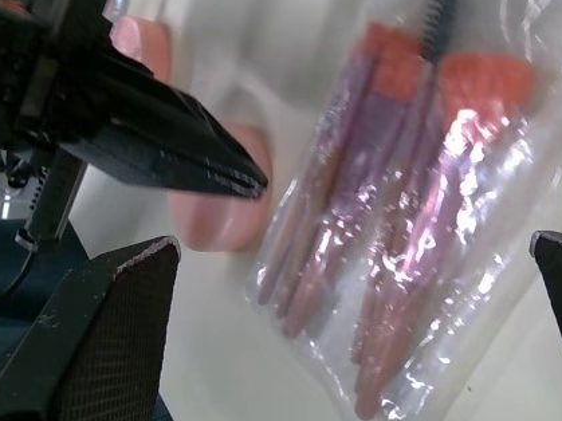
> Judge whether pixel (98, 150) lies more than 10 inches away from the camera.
No.
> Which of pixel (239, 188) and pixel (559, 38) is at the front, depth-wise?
Pixel (559, 38).
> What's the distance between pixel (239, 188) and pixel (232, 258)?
2.9 inches.
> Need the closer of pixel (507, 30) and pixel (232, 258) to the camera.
Pixel (507, 30).
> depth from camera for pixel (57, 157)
7.1 inches.
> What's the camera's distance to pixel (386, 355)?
5.9 inches.
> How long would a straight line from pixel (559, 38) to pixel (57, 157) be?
6.1 inches.
